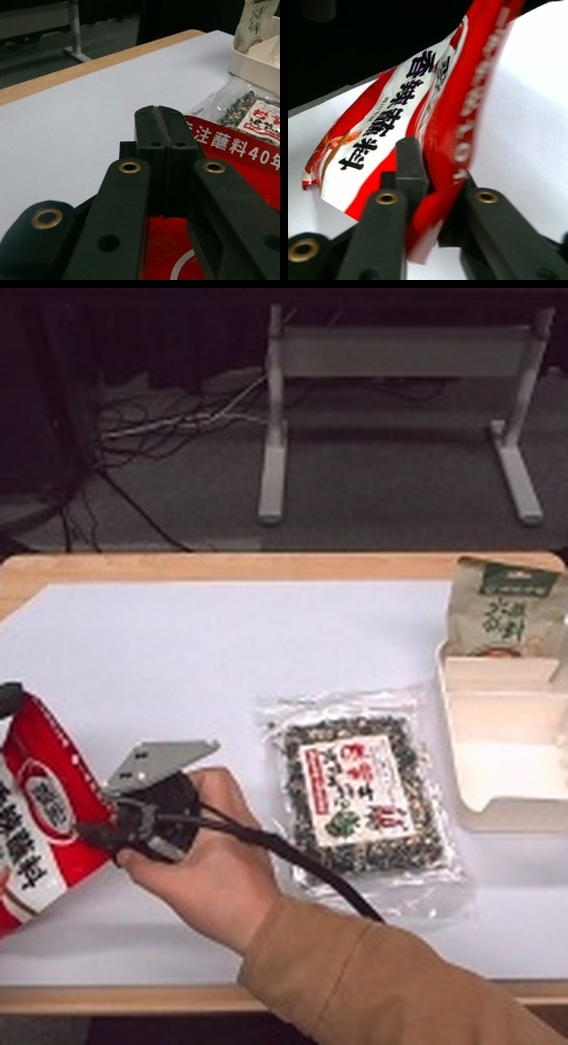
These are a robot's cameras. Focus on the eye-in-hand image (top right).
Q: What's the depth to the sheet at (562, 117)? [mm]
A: 233 millimeters
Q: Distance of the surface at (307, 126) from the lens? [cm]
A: 26.4 centimeters
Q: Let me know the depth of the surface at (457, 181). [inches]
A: 3.1 inches
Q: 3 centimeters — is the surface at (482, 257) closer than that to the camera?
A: no
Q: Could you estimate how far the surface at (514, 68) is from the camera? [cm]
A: 28.4 centimeters
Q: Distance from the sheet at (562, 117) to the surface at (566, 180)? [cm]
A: 6.4 centimeters
